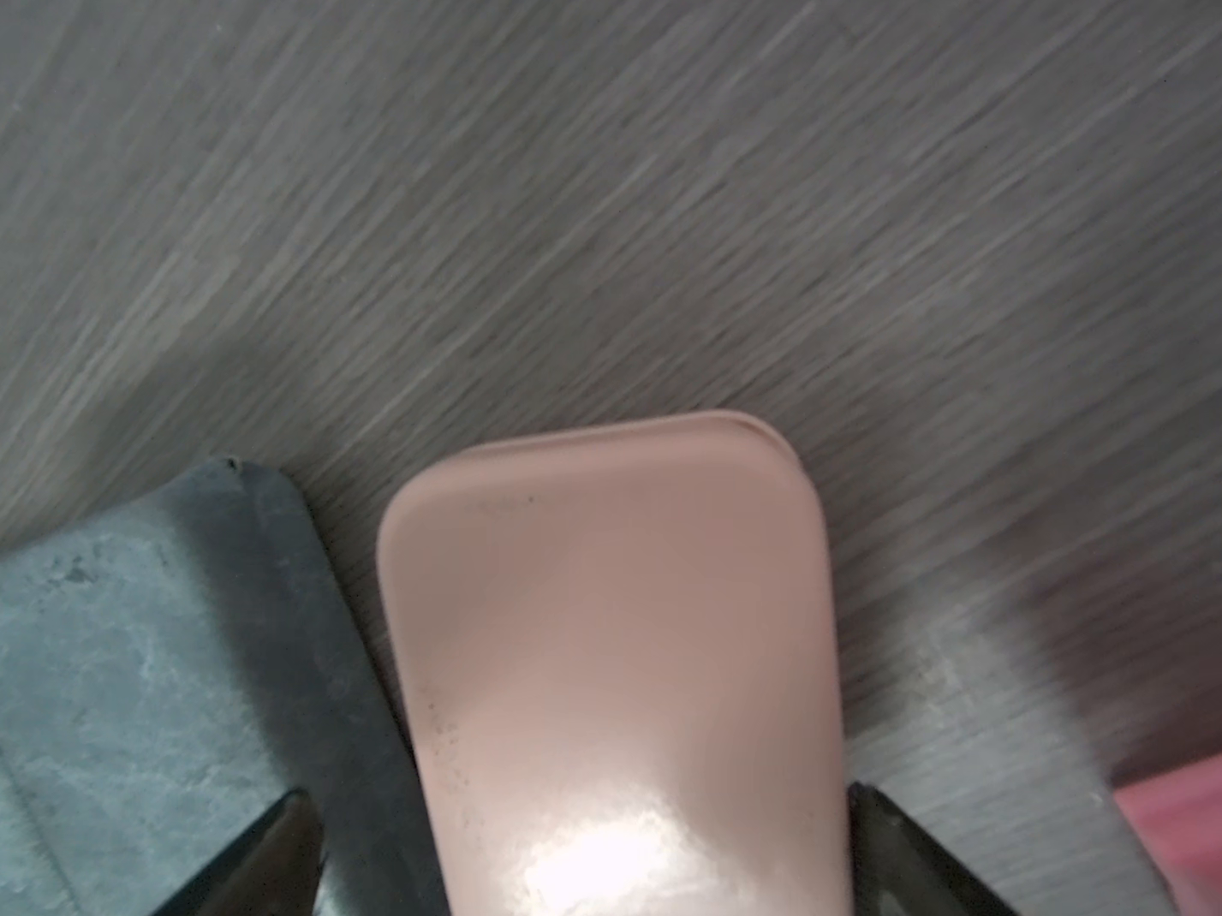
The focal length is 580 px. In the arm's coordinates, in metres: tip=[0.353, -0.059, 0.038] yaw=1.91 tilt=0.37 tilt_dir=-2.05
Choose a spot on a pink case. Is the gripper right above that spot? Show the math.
Pink case: pixel (603, 572)
Going straight down, the gripper lands at: (602, 816)
Error right in the picture: about 0.002 m
Error up in the picture: about 0.042 m
Picture right, in the arm's axes = (cos(yaw), sin(yaw)) = (cos(1.91), sin(1.91)) = (-0.333, 0.943)
Picture up, in the arm's axes = (-sin(yaw), cos(yaw)) = (-0.943, -0.333)
Move = error right * picture right + error up * picture up = 0.002 * (-0.333, 0.943) + 0.042 * (-0.943, -0.333) = (-0.040, -0.012) m
Target = tip + move = (0.353, -0.059) + (-0.040, -0.012) = (0.313, -0.071) m
Length of the move = sqrt((-0.040)^2 + (-0.012)^2) = 0.042 m
Lined up (within 0.02 m)? 0.042 >= 0.02, so no
